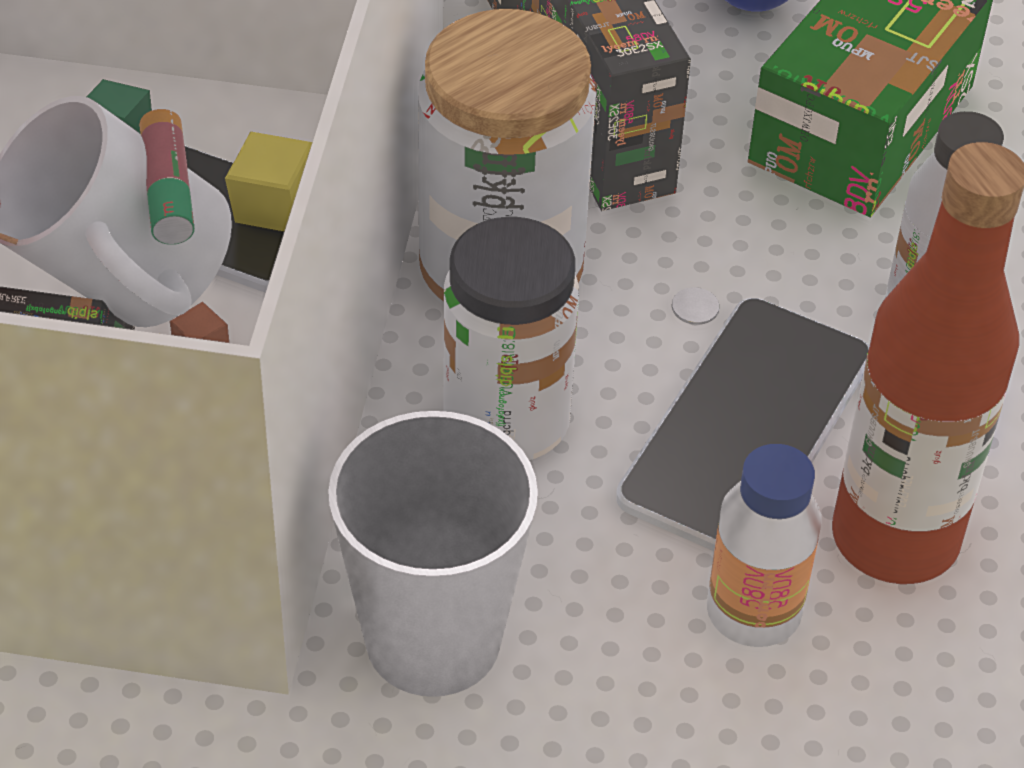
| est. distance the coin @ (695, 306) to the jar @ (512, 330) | 167 mm. |
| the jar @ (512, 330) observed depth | 1013 mm. |
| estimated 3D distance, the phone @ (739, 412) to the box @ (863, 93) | 183 mm. |
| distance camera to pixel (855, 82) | 1165 mm. |
